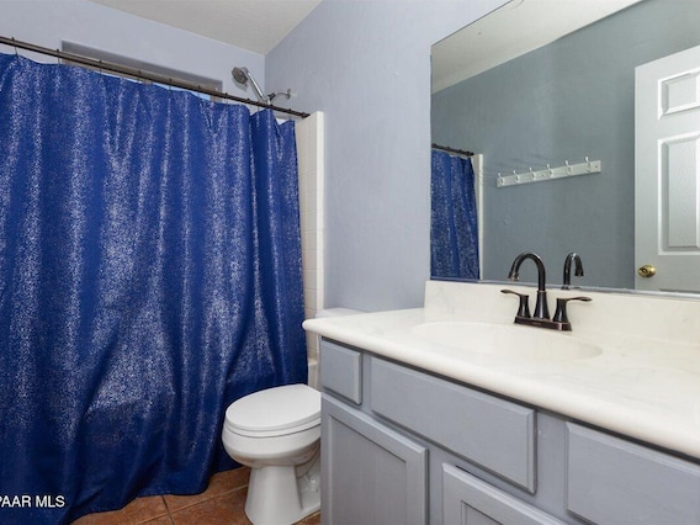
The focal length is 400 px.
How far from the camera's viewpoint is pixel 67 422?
4.99 feet

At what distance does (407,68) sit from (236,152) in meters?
0.89

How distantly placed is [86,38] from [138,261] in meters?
1.26

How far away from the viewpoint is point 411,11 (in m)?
1.56

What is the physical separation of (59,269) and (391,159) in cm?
139

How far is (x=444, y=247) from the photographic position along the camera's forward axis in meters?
1.47

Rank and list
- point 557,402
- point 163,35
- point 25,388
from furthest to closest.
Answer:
point 163,35 > point 25,388 > point 557,402

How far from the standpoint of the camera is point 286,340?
199cm

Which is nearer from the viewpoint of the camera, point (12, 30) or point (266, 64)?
point (12, 30)

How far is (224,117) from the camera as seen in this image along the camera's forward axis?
1908 millimetres

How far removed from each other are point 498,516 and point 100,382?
1.57 metres

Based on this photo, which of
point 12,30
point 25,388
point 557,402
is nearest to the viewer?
point 557,402

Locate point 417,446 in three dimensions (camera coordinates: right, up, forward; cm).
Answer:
(14, -40, 87)

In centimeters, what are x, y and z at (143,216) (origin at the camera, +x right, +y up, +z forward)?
(-90, 20, 170)

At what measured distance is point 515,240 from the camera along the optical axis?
4.26ft

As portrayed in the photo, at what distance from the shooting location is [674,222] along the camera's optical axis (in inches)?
38.2

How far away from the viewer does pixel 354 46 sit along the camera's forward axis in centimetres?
183

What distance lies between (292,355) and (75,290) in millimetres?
1005

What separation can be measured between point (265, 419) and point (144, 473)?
28.6 inches

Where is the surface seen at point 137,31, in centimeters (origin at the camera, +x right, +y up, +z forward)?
(-117, 127, 214)

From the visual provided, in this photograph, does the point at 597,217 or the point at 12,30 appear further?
the point at 12,30

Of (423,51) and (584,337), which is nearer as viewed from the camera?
(584,337)

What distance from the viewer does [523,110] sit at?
1274mm
